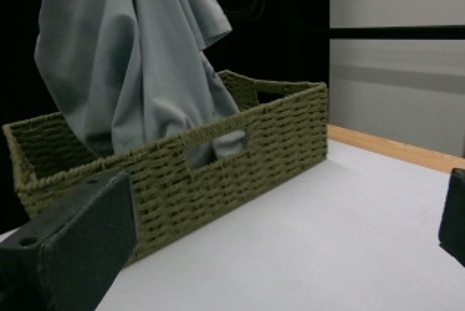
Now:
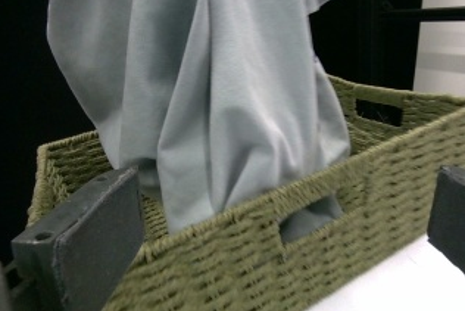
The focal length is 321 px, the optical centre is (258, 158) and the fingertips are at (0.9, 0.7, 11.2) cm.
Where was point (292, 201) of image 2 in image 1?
[194, 139]
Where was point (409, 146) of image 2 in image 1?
[273, 111]
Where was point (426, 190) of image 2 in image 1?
[291, 143]
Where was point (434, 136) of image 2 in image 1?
[290, 105]
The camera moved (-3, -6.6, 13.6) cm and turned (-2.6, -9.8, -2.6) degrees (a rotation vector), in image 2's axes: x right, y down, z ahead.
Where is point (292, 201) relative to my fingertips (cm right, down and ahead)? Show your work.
Same point in image 1: (194, 139)
Lens distortion: small
Corrected for the turn = (194, 139) rotated by (2.6, 9.8, 2.6) degrees = (251, 123)
Shift in y = 123 − 201 = -78 px
Pixels from centre = 123 − 158 = -35 px
Depth = (focal length × move down − pixels from centre × move ahead) ÷ shift = (321 × (-6.6) − (-35) × 13.6) ÷ (-78) = (-2118.6 − (-476)) ÷ (-78) = -1642.6 ÷ (-78) = 21.1 cm
Right of the camera = (x − centre x) × depth ÷ focal length = (292 − 258) × 21.1 ÷ 321 = 2.2 cm
Down from the camera = (y − centre y) × depth ÷ focal length = (201 − 158) × 21.1 ÷ 321 = 2.8 cm
Offset = (right, down, depth) − fingertips = (2.2, 2.8, 21.1) − (0.9, 0.7, 11.2) = (1.3, 2.1, 9.9) cm
Would the fingertips close on that exact spot? no
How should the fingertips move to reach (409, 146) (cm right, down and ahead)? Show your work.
Same point in image 1: (273, 111)
Lens distortion: small
Corrected for the turn = (273, 111) rotated by (2.6, 9.8, 2.6) degrees = (332, 97)
Shift in x = 332 − 409 = -77 px
Pixels from centre = 332 − 258 = 74 px
Depth = (focal length × move right − pixels from centre × move ahead) ÷ shift = (321 × (-3) − 74 × 13.6) ÷ (-77) = (-963 − 1006.4) ÷ (-77) = -1969.4 ÷ (-77) = 25.6 cm
Right of the camera = (x − centre x) × depth ÷ focal length = (409 − 258) × 25.6 ÷ 321 = 12.0 cm
Down from the camera = (y − centre y) × depth ÷ focal length = (146 − 158) × 25.6 ÷ 321 = -1.0 cm
Offset = (right, down, depth) − fingertips = (12.0, -1.0, 25.6) − (0.9, 0.7, 11.2) = (11.1, -1.7, 14.4) cm
Would the fingertips close on that exact spot? no
